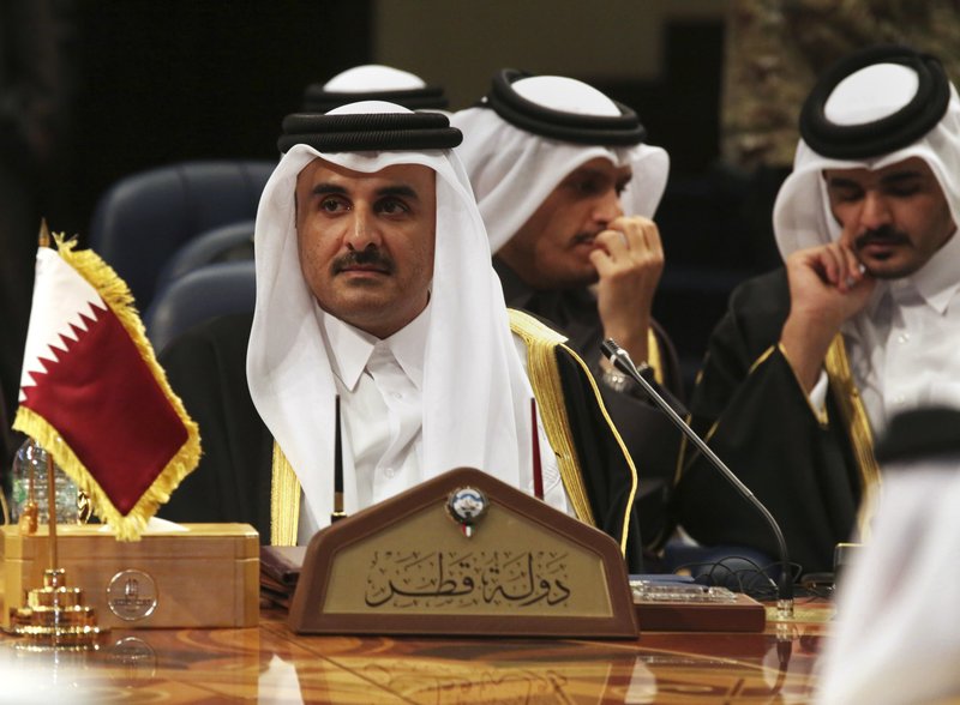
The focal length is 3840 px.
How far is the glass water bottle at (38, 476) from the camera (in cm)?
556.2
